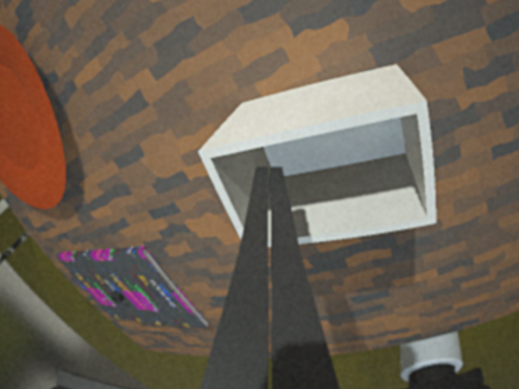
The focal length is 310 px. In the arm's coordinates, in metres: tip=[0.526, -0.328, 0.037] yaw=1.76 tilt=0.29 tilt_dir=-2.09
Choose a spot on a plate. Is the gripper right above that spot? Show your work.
Plate: pixel (11, 115)
Where the gripper would land: (289, 126)
Offset right in the image: about -0.324 m
Offset up in the image: about -0.005 m (measured in the arm's xy plane; from this camera angle, the point appears above the landing spot)
Image right, in the arm's axes = (cos(yaw), sin(yaw)) = (cos(1.76), sin(1.76)) = (-0.188, 0.982)
Image up, in the arm's axes = (-sin(yaw), cos(yaw)) = (-0.982, -0.188)
Move = offset right * image right + offset up * image up = -0.324 * (-0.188, 0.982) + (-0.005) * (-0.982, -0.188) = (0.066, -0.317) m
New position = tip + move = (0.526, -0.328) + (0.066, -0.317) = (0.592, -0.645) m
Distance to move = sqrt(0.066^2 + (-0.317)^2) = 0.324 m
Lined up (within 0.02 m)? 0.324 >= 0.02, so no
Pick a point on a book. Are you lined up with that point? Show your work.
Book: pixel (136, 286)
Where the gripper would land: (289, 126)
Offset right in the image: about -0.193 m
Offset up in the image: about -0.238 m
Image right, in the arm's axes = (cos(yaw), sin(yaw)) = (cos(1.76), sin(1.76)) = (-0.188, 0.982)
Image up, in the arm's axes = (-sin(yaw), cos(yaw)) = (-0.982, -0.188)
Move = offset right * image right + offset up * image up = -0.193 * (-0.188, 0.982) + (-0.238) * (-0.982, -0.188) = (0.270, -0.145) m
New position = tip + move = (0.526, -0.328) + (0.270, -0.145) = (0.796, -0.473) m
Distance to move = sqrt(0.270^2 + (-0.145)^2) = 0.306 m
Lined up (within 0.02 m)? 0.306 >= 0.02, so no
